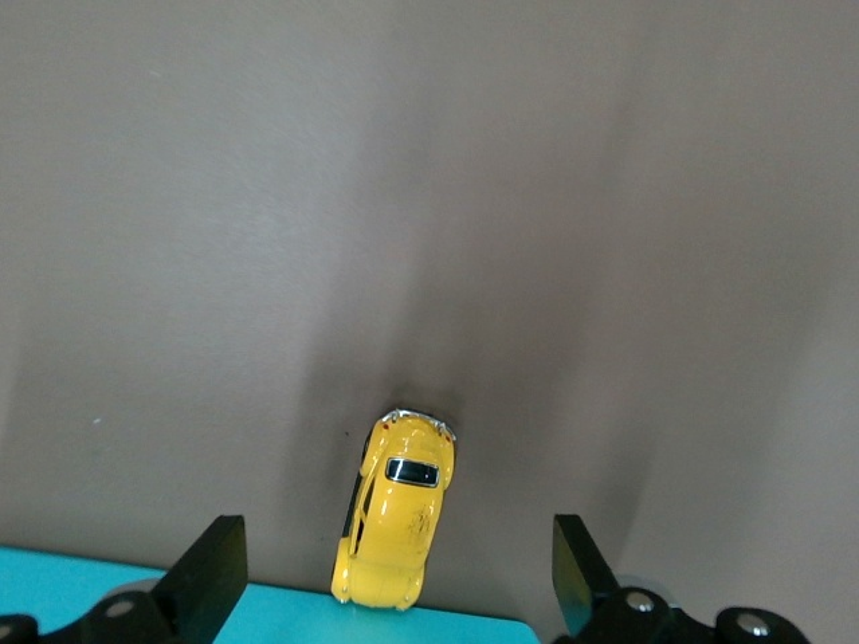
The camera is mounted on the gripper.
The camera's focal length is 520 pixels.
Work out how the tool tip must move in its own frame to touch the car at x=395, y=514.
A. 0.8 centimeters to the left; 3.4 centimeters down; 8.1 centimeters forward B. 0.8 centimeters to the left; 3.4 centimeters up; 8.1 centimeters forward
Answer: A
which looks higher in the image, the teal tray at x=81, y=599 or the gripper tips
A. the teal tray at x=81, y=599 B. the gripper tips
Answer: B
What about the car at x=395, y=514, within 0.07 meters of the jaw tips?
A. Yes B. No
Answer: B
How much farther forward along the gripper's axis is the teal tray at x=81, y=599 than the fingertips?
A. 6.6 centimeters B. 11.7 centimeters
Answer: A
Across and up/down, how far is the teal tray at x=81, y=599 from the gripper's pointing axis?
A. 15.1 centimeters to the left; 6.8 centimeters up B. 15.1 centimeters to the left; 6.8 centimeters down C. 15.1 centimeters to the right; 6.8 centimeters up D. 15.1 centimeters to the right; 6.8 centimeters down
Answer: B
